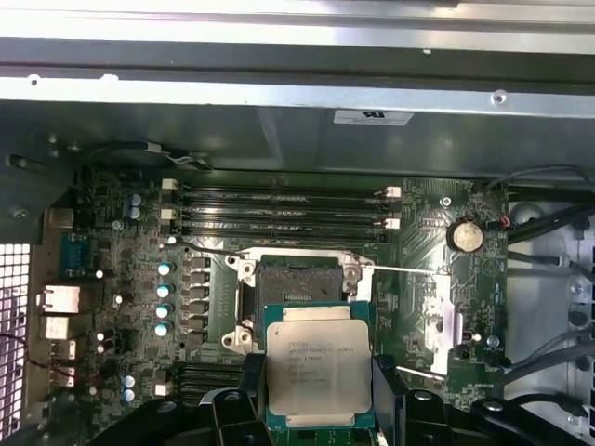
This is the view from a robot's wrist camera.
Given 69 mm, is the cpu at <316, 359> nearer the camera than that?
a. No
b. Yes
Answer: a
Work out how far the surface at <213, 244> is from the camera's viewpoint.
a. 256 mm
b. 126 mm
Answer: a
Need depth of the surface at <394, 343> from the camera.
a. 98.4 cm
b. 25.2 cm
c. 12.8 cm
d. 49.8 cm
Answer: b
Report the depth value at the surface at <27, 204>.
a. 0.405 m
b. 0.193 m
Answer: b
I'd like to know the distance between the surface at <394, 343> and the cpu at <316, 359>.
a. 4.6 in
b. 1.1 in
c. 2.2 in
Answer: a
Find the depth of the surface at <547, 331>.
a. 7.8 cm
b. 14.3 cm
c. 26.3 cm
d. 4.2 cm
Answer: c
